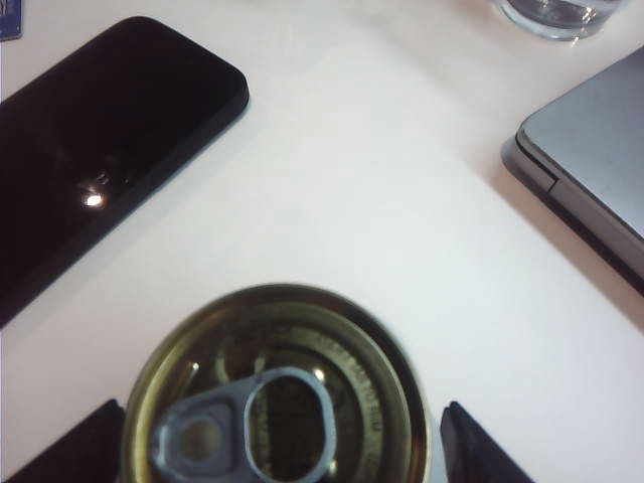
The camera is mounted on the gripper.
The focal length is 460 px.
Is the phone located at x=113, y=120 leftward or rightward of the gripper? Left.
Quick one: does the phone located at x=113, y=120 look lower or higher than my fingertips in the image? Higher.
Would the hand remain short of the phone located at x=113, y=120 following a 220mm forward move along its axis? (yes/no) No.
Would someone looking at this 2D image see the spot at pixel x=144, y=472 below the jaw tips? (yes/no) Yes.
